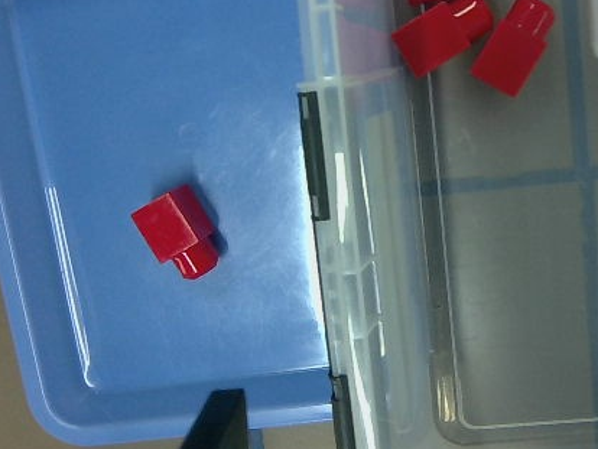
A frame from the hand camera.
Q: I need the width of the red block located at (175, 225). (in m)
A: approximately 0.040 m
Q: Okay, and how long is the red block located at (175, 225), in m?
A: approximately 0.057 m
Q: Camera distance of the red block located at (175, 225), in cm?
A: approximately 42.2 cm
